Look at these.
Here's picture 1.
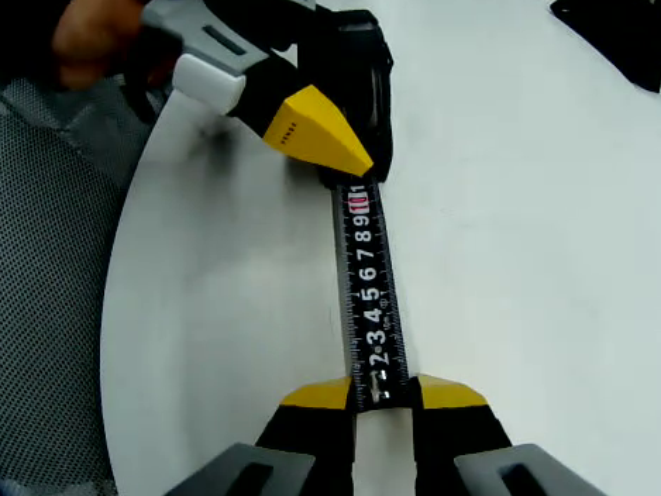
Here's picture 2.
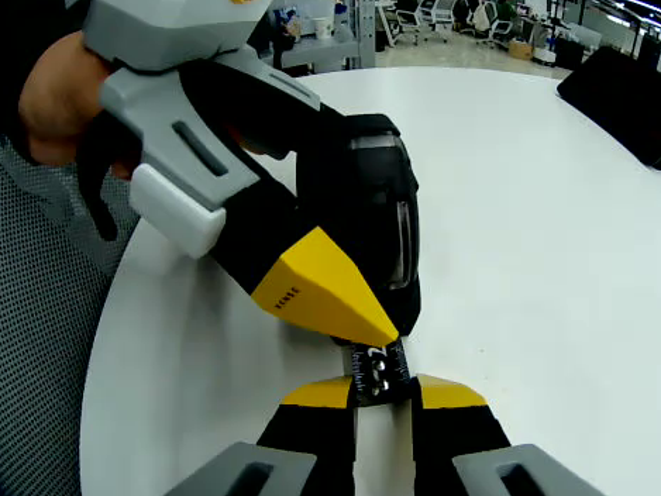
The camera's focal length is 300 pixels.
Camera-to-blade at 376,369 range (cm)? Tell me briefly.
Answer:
Around 11.4 cm.
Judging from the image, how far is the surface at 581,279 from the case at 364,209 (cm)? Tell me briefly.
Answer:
Around 14.8 cm.
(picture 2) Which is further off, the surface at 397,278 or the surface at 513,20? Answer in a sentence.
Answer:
The more distant is the surface at 513,20.
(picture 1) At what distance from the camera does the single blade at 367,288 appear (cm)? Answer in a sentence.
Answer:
It's about 13.1 cm away.
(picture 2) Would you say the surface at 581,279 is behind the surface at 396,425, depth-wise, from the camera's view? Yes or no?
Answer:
Yes
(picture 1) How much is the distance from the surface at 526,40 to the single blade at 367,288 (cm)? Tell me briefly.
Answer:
approx 34.7 cm
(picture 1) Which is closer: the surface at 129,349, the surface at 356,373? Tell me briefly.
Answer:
the surface at 356,373
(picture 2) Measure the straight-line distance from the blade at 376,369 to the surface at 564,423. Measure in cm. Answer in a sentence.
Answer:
That's roughly 9.6 cm.
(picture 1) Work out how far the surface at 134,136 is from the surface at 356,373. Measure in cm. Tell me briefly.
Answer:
About 30.4 cm, straight-line.
